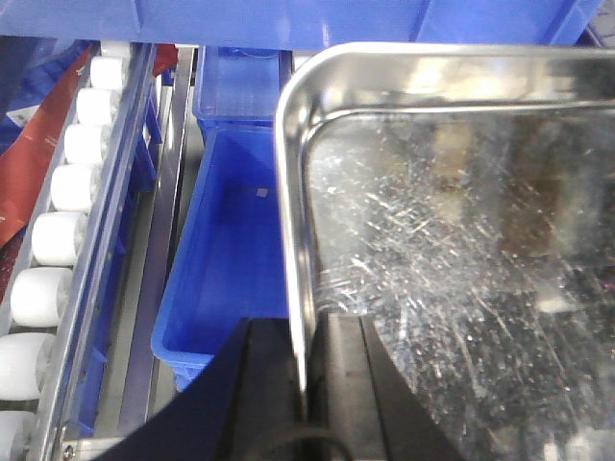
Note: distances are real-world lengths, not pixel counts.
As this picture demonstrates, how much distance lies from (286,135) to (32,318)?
0.160 meters

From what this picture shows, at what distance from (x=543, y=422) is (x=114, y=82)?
1.123 ft

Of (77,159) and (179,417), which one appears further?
(77,159)

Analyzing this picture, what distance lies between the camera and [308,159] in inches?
7.33

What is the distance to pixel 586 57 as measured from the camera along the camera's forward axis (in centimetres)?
19.9

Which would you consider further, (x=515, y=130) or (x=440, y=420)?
(x=515, y=130)

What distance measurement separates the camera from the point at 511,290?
175 millimetres

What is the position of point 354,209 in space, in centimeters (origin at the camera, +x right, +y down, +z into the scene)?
(2.2, 0.0, 17.4)

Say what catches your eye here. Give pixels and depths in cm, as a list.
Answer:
- silver tray [452,260]: 17.5 cm

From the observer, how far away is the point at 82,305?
0.762 feet

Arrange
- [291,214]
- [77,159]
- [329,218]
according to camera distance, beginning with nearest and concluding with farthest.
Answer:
[291,214] → [329,218] → [77,159]

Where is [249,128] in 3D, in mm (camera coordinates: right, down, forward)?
(-71, -127, 741)

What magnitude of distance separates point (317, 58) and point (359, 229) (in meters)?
0.065

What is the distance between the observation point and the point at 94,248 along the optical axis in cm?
25.5

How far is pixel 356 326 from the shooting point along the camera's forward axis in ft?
0.344

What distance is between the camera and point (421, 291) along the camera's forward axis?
0.166 metres

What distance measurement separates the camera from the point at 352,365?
9.2cm
